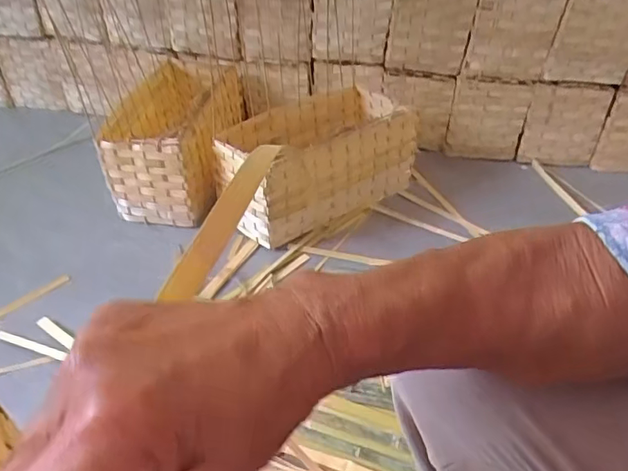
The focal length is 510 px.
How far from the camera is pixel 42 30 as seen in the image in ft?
5.117

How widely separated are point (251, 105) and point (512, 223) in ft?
2.622

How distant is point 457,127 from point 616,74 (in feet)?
1.155

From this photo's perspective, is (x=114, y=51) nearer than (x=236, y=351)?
No

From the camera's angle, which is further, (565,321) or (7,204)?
(7,204)

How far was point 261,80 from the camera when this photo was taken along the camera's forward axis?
1429 mm

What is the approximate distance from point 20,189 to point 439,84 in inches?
40.00

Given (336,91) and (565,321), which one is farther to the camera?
(336,91)

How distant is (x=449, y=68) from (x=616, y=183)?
517 millimetres

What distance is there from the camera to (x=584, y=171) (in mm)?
1287

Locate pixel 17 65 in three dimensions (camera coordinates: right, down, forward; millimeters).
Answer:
(-935, -536, 1620)

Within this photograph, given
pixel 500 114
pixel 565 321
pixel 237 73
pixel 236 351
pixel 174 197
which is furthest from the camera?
pixel 237 73

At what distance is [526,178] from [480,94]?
0.851 feet

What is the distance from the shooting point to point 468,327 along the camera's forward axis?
0.754 ft

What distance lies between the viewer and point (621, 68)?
3.698 ft

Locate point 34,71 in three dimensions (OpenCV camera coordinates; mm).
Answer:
(-879, -515, 1617)

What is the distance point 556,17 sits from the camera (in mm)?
1085

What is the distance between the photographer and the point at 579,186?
1.304 metres

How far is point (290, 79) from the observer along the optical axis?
143.0cm

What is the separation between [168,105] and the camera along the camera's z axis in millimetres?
1486

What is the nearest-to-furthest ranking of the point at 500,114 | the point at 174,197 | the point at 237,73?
the point at 174,197 → the point at 500,114 → the point at 237,73

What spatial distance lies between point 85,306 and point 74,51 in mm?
908

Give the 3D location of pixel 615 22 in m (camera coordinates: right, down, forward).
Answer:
(0.634, -0.447, 1.081)
